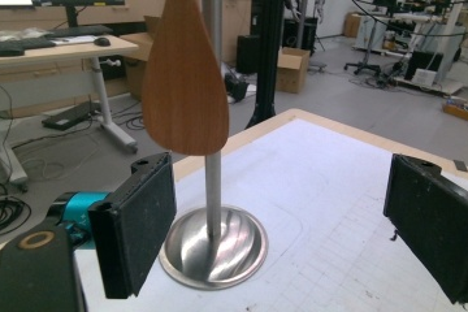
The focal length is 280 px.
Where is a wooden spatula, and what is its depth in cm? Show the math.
Location: (183, 98)
Edges: (144, 78), (221, 78)
Span in the image = 221 - 144 = 77 px
True span ≈ 5.9 cm
Depth = focal length * true span / span in the image = 280 * 5.9 / 77 = 21.5 cm
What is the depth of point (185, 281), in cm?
32.9
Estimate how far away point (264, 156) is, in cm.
59.4
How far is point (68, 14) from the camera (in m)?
1.637
